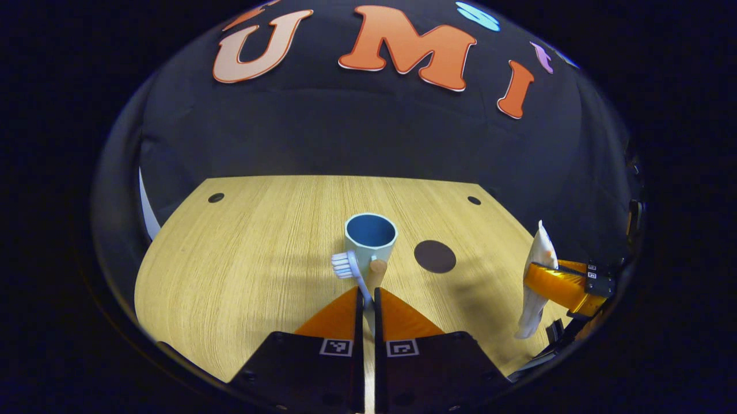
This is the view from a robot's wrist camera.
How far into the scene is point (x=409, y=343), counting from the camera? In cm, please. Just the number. 6.0
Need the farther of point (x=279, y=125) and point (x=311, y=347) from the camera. point (x=279, y=125)
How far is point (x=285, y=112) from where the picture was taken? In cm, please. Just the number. 35.3
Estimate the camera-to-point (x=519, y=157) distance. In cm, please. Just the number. 47.3
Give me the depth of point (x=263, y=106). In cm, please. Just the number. 32.5
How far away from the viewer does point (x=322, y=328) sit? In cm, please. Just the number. 7.5
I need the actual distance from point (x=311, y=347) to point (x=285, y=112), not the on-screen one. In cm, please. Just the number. 48.4
